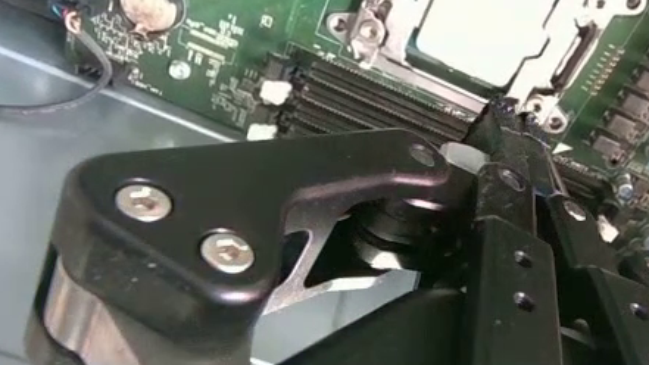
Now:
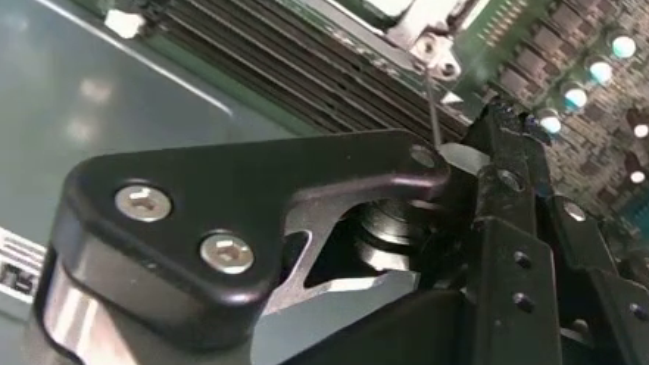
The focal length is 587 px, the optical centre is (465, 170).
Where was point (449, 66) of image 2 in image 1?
[556, 120]
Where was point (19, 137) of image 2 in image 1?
hidden
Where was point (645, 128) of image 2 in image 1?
out of view
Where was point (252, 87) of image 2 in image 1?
hidden
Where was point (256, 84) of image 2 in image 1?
hidden
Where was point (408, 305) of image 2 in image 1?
on the gripper
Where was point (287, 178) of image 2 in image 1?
on the gripper
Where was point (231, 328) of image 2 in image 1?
on the gripper
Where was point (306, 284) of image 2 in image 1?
on the gripper
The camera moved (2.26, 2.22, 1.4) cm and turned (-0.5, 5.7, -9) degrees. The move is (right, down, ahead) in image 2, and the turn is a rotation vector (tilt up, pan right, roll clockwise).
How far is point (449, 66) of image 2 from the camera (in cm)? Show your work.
Same point in image 1: (556, 120)
Lens distortion: small
With the camera's turn undone = (556, 120) rotated by (0.5, -5.7, 9) degrees = (504, 126)
Parallax in y = 126 − 66 = 60 px
Pixels from centre = 126 − 170 = -44 px
Depth = (focal length × move down − pixels from centre × move ahead) / parallax = (587 × 2.22 − (-44) × 1.4) / 60 = (1303.14 − (-61.6)) / 60 = 1364.74 / 60 = 22.7 cm
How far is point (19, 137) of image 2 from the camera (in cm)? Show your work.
Same point in image 1: hidden, so can't triangulate
Estimated depth ≈ 16.9 cm
